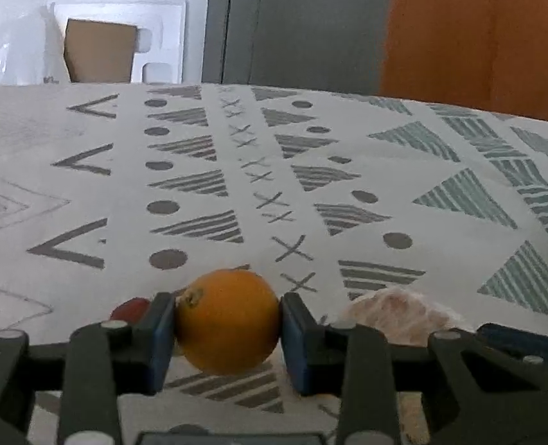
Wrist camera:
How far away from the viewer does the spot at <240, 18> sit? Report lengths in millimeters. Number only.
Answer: 1521
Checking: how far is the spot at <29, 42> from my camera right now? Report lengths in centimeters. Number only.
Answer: 127.7
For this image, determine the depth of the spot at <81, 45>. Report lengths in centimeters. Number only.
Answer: 143.4
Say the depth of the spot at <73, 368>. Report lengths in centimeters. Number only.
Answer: 8.0
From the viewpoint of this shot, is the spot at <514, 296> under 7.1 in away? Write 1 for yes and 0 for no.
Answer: 0
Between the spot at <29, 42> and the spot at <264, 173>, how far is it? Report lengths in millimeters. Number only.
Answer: 1330
